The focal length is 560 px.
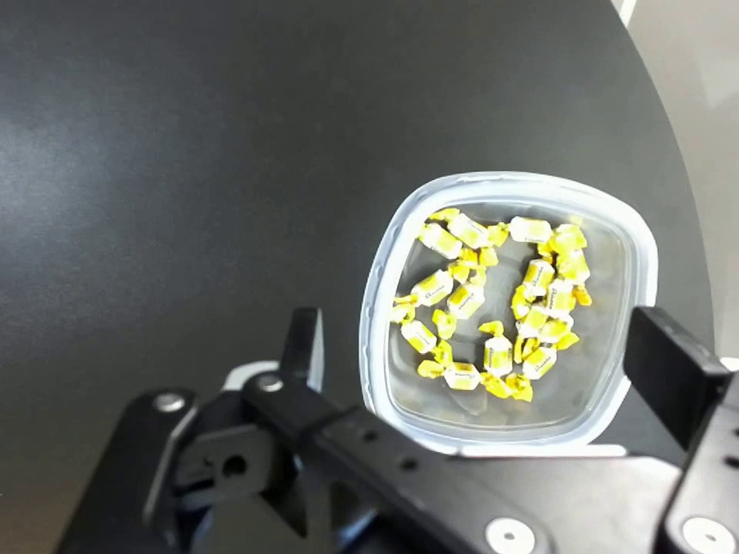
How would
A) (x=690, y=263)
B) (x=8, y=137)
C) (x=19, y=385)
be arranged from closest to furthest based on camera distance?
(x=8, y=137), (x=19, y=385), (x=690, y=263)

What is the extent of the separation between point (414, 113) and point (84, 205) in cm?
21.1

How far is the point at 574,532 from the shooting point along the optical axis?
79 mm

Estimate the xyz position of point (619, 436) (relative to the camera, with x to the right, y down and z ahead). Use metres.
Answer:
(0.201, 0.128, 0.452)

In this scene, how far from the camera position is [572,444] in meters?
0.415

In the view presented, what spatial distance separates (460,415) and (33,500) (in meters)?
0.298

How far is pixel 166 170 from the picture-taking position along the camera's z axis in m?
0.345

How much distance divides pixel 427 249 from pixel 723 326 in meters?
0.568

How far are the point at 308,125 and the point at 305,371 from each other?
0.256 metres

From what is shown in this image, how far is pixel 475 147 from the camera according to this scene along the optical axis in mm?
372

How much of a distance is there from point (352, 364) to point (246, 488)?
28.0 centimetres

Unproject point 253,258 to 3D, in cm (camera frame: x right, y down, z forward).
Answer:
(-7.5, -1.2, 36.7)

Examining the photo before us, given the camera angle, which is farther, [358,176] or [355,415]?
[358,176]

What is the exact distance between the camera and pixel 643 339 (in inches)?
5.93

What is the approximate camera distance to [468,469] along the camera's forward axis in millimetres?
84

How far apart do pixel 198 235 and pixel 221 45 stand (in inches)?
4.49

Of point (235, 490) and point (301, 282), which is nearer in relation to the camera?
point (235, 490)

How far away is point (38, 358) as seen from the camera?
0.359 meters

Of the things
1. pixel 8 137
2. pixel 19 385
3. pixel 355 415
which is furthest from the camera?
pixel 19 385

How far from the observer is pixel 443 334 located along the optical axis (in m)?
0.396

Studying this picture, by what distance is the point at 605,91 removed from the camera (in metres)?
0.377

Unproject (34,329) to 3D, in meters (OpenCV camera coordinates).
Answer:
(-0.210, 0.033, 0.355)

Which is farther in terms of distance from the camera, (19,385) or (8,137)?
(19,385)
